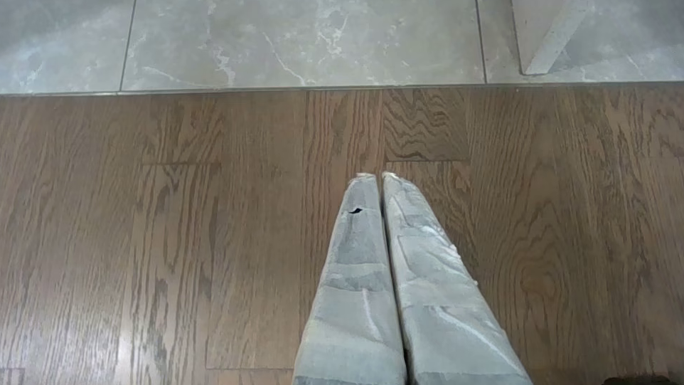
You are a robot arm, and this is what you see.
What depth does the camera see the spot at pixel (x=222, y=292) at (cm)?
66.4

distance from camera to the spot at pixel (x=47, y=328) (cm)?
65.2

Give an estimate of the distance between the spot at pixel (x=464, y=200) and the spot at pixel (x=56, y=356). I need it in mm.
634

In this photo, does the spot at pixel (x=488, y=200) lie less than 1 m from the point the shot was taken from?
yes

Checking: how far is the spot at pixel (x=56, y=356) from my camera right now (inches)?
25.2

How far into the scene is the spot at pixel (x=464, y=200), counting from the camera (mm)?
708

